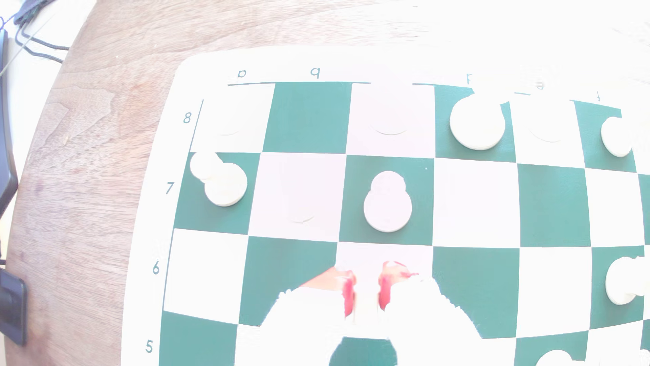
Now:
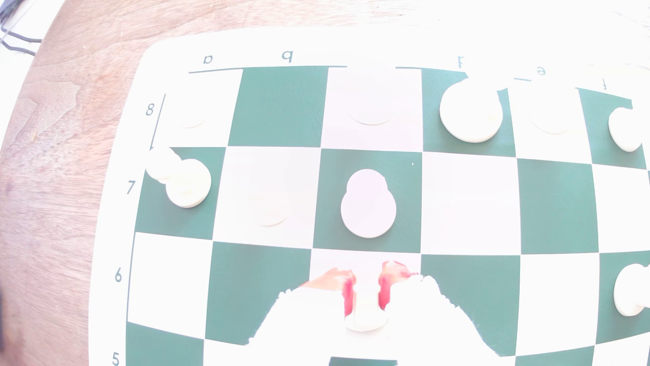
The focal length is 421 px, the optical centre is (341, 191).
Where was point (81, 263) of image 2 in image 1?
[117, 258]
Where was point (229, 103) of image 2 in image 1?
[262, 113]
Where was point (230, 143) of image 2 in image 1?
[264, 150]
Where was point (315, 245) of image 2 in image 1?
[341, 239]
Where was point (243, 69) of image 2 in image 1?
[275, 83]
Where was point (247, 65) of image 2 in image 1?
[279, 80]
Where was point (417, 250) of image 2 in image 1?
[430, 243]
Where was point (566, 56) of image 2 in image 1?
[563, 72]
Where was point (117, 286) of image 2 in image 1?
[155, 278]
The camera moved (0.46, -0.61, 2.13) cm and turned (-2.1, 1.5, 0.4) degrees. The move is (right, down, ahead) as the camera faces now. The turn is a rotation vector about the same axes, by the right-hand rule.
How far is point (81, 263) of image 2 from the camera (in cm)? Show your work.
Match in image 1: (117, 258)
Lens distortion: too large to triangulate
Depth ≈ 15.0 cm
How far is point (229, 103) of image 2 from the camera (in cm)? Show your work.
Match in image 1: (262, 113)
Lens distortion: too large to triangulate
Depth ≈ 16.5 cm
